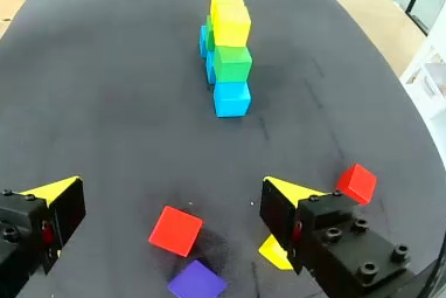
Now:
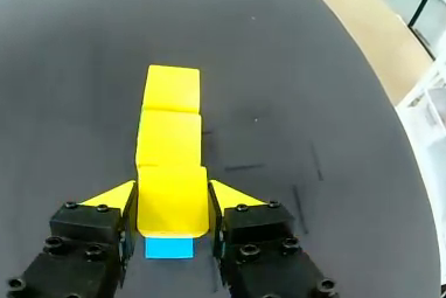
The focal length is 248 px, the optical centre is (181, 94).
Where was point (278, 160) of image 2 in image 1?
[292, 64]
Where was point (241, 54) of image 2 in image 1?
[256, 9]
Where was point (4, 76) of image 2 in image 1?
[80, 27]
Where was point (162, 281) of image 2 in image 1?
[230, 133]
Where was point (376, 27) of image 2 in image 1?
[374, 14]
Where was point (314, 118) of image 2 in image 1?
[313, 45]
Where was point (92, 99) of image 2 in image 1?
[160, 34]
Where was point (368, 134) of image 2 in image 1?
[355, 58]
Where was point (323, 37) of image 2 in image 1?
[315, 1]
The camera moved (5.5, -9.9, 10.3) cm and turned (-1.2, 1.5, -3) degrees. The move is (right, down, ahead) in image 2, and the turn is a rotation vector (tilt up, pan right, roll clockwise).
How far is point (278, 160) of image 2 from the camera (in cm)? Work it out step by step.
Same point in image 1: (292, 64)
Lens distortion: too large to triangulate
Depth by eye: about 20.8 cm
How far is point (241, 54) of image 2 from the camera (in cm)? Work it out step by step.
Same point in image 1: (256, 9)
Lens distortion: too large to triangulate
Depth by eye: about 29.0 cm
